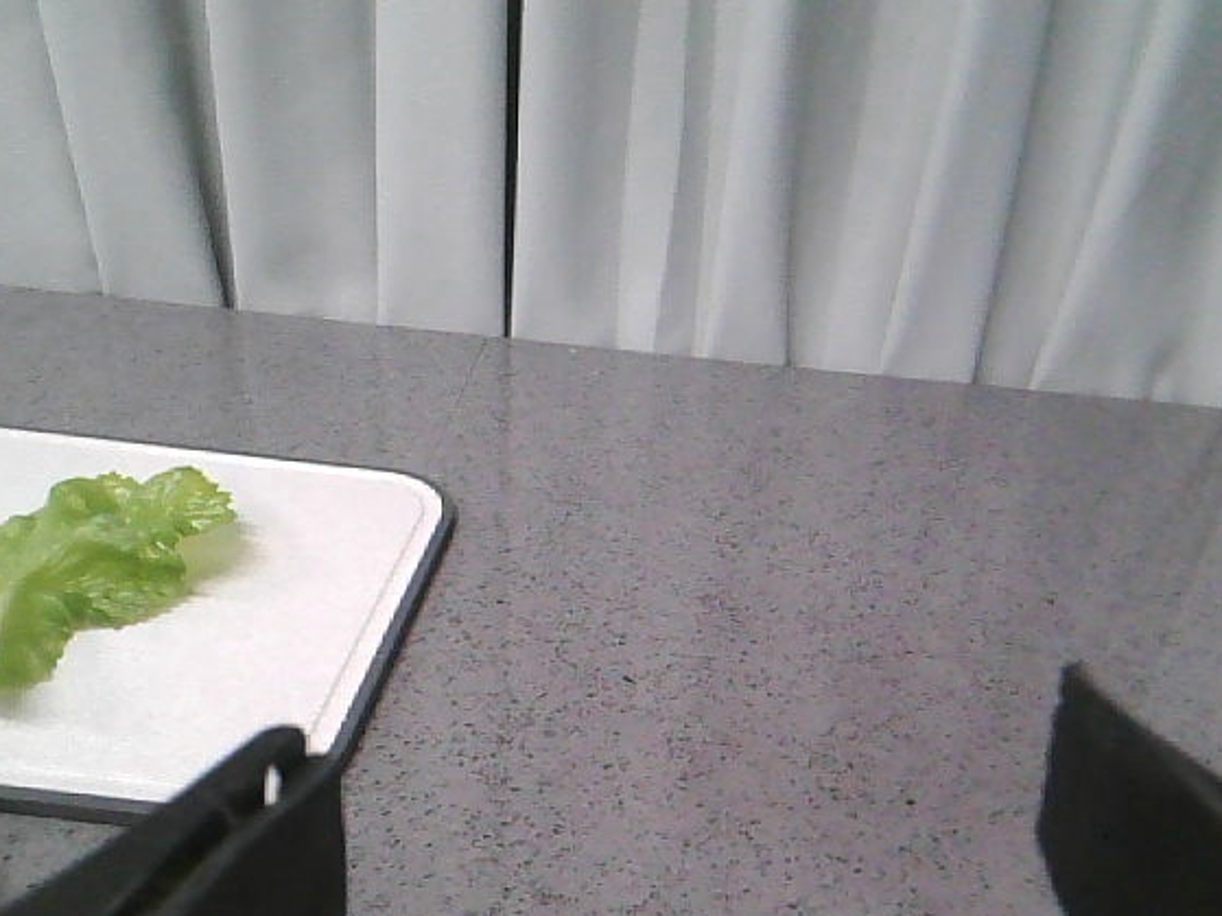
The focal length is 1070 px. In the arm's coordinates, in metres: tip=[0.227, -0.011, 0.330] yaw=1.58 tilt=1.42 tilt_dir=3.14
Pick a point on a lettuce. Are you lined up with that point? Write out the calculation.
Lettuce: pixel (84, 567)
Going straight down, the gripper lands: below the image
Gap right in the image ≈ -0.244 m
Gap up in the image ≈ 0.306 m
Image right, in the arm's axes = (cos(yaw), sin(yaw)) = (cos(1.58), sin(1.58)) = (-0.009, 1.000)
Image up, in the arm's axes = (-sin(yaw), cos(yaw)) = (-1.000, -0.009)
Move = gap right × image right + gap up × image up = -0.244 × (-0.009, 1.000) + 0.306 × (-1.000, -0.009) = (-0.304, -0.247) m
New position = tip + move = (0.227, -0.011) + (-0.304, -0.247) = (-0.077, -0.258) m
Length of the move = √((-0.304)² + (-0.247)²) = 0.392 m
Lined up (within 0.02 m)? 0.392 ≥ 0.02, so no
